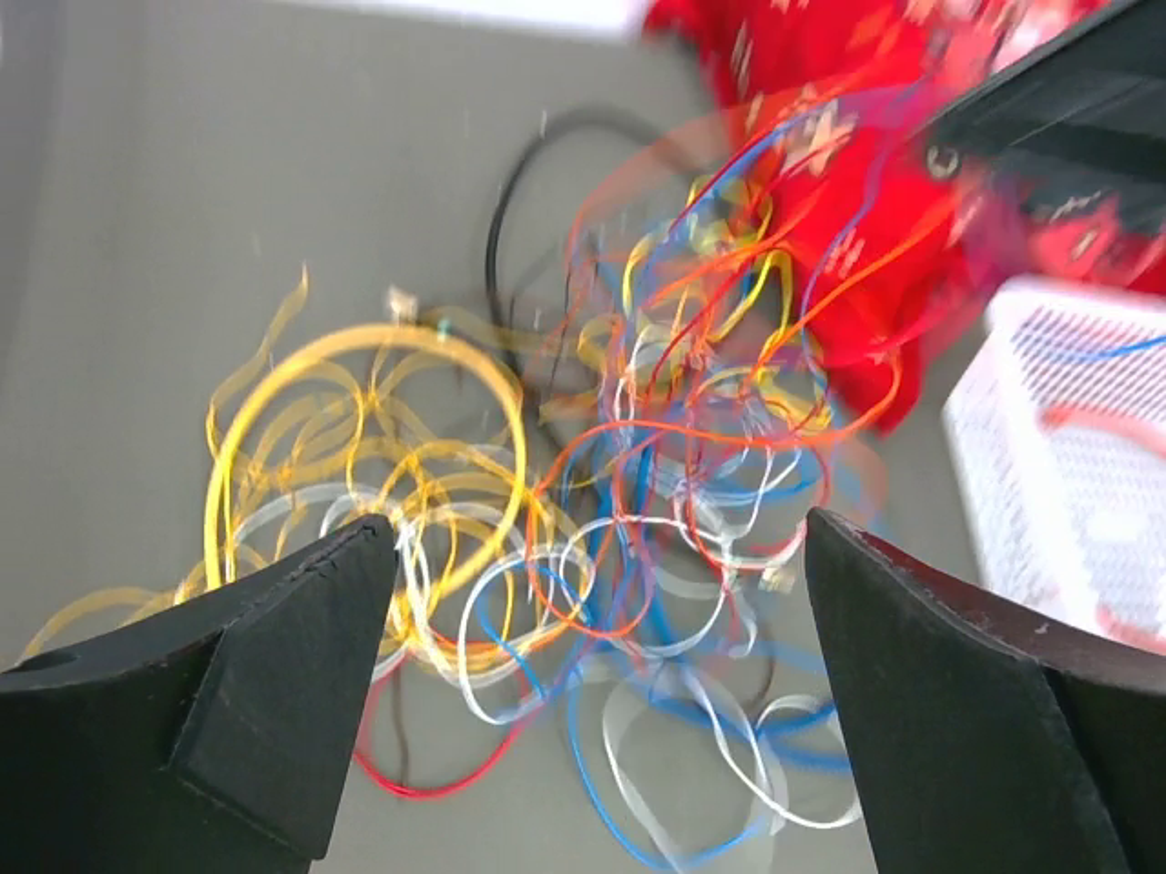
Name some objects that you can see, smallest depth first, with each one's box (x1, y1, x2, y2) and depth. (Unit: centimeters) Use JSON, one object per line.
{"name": "red cable", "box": [353, 661, 525, 801], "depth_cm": 34.3}
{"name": "yellow cable", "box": [204, 324, 527, 590], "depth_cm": 36.2}
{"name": "white cable", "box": [403, 503, 548, 688], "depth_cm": 37.3}
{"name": "white cable", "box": [235, 481, 408, 683], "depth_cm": 39.0}
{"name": "white cable", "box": [603, 663, 789, 872], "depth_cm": 39.1}
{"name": "white cable", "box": [455, 548, 596, 727], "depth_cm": 40.6}
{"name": "blue cable", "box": [649, 697, 851, 774], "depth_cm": 41.0}
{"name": "white cable", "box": [754, 694, 862, 827], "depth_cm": 42.4}
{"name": "white cable", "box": [670, 492, 807, 572], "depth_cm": 45.6}
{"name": "red fabric", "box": [645, 0, 1166, 430], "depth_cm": 51.4}
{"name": "white plastic basket", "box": [944, 277, 1166, 652], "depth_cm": 57.5}
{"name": "red cable", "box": [1040, 406, 1166, 654], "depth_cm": 60.2}

